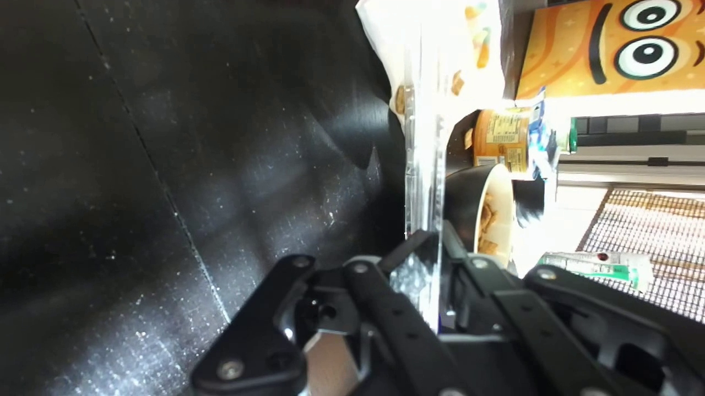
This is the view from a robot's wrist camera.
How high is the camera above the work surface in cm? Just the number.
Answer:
14.9
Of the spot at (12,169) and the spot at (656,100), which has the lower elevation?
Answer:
spot at (12,169)
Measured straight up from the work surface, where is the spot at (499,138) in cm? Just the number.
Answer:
3.2
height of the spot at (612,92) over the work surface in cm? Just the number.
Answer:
12.1
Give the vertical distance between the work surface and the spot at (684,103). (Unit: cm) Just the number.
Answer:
19.9
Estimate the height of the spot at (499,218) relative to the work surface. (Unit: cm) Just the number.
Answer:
5.7
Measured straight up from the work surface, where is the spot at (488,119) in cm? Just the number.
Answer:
1.6
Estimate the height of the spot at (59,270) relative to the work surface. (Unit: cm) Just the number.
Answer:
0.0
